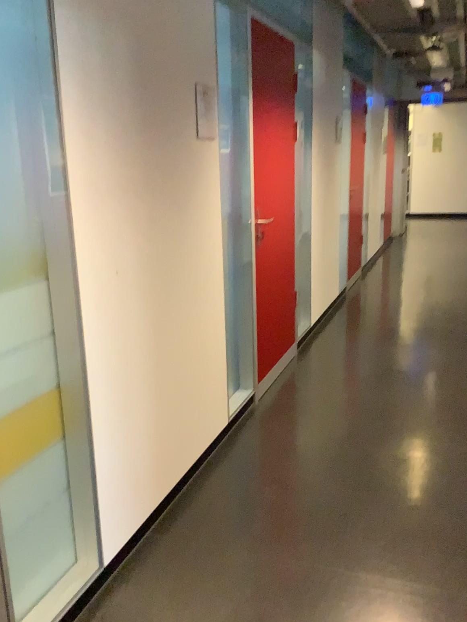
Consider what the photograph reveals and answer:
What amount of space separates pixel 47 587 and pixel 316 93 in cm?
380

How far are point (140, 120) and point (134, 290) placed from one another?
59 cm

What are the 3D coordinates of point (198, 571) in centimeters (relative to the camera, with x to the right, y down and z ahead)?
(-13, 93, 228)

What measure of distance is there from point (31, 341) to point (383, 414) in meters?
2.29

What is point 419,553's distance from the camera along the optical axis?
235 centimetres

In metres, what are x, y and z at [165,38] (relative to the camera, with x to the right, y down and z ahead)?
(-0.26, -1.02, 2.43)

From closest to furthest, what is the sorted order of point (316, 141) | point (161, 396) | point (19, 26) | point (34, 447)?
point (19, 26) < point (34, 447) < point (161, 396) < point (316, 141)

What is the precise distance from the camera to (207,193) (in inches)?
117

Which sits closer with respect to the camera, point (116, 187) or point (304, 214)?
point (116, 187)

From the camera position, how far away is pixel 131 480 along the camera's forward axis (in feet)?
7.62

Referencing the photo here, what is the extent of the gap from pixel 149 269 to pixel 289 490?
3.89 feet

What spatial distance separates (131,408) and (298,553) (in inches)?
32.3

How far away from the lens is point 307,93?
14.7 ft

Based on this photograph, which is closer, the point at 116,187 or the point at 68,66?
the point at 68,66

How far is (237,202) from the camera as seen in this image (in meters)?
3.49

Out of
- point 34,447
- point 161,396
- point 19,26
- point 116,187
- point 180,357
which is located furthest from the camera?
point 180,357

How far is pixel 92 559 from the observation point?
7.02 feet

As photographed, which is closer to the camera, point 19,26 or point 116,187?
point 19,26

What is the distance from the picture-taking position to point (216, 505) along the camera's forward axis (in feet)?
8.97

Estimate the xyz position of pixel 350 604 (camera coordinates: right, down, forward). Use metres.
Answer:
(0.38, 0.96, 2.09)

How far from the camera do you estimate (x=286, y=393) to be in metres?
4.02

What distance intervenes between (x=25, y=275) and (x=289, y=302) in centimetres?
277

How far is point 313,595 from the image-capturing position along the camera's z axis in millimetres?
2134
